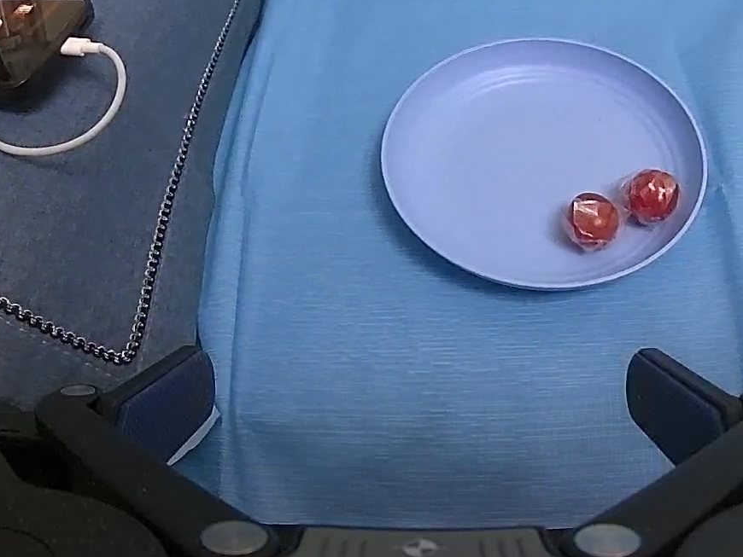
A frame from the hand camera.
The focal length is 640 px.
When packing a bag, which of the plate at (511,128) or the red fruit at (649,194) is the less bulky item to fit in? the red fruit
If the red fruit at (649,194) rested centered on top of the plate at (511,128), would it hide the plate at (511,128) from a camera looking straight down? no
